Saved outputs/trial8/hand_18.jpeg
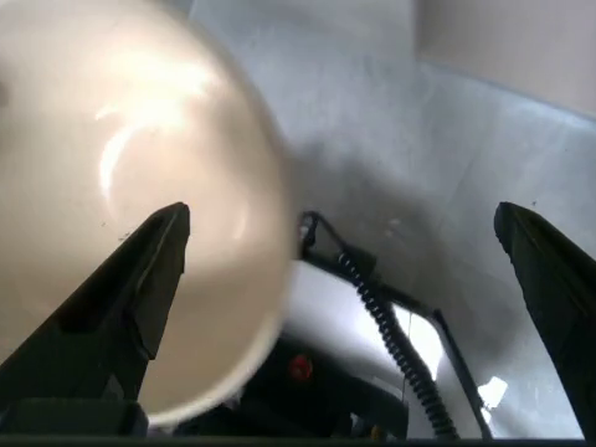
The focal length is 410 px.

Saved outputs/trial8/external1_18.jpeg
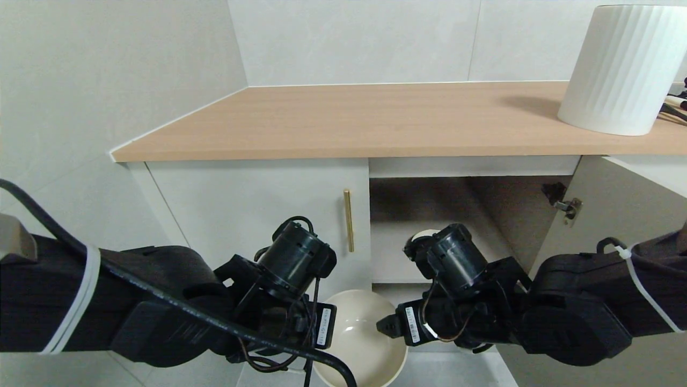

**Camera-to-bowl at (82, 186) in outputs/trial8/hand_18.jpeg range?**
18.1 cm.

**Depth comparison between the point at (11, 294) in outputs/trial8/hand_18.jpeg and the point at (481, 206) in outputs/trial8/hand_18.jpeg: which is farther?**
The point at (481, 206) in outputs/trial8/hand_18.jpeg.

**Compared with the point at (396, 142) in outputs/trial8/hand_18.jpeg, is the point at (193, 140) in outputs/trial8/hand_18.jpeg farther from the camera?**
Nope.

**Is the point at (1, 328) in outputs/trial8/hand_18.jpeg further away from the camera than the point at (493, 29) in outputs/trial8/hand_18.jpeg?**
Nope.

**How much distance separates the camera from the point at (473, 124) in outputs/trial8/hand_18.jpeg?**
62.2 cm.

